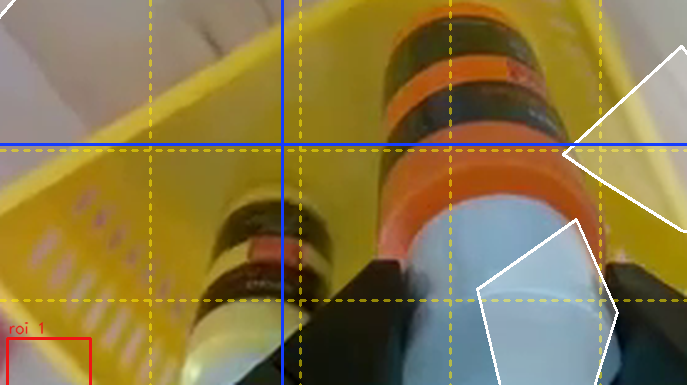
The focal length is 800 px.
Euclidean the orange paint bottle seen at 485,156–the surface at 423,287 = 0.9 in
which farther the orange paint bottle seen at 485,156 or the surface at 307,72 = the surface at 307,72
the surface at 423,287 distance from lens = 3.8 in
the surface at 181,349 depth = 9.4 in
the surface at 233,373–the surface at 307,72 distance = 3.6 in
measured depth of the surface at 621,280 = 3.7 in
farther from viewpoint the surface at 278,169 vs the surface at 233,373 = the surface at 278,169
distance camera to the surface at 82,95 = 9.3 in
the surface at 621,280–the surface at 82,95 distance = 7.1 in
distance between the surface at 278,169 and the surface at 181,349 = 2.3 in
